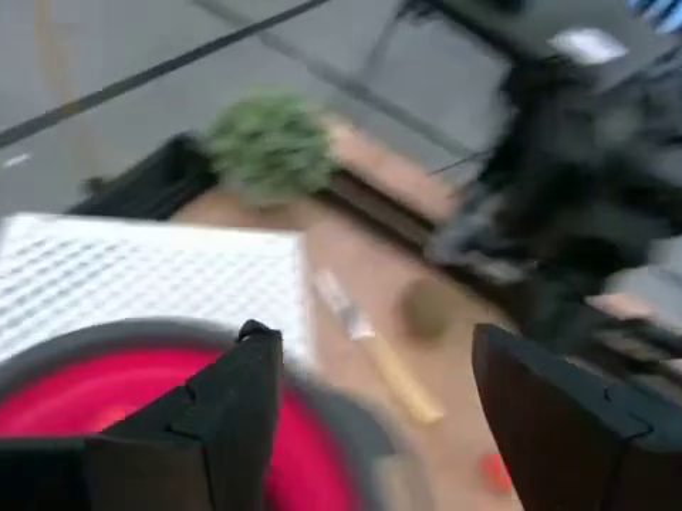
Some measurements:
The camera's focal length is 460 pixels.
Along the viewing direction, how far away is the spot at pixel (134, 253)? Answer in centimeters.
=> approx. 34.2 cm
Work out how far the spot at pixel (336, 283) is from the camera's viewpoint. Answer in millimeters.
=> approx. 554 mm
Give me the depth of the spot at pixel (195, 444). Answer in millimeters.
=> approx. 58 mm
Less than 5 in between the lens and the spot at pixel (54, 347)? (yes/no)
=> no
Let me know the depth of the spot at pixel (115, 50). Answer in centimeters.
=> approx. 209.7 cm
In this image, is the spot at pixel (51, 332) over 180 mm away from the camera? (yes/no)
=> yes
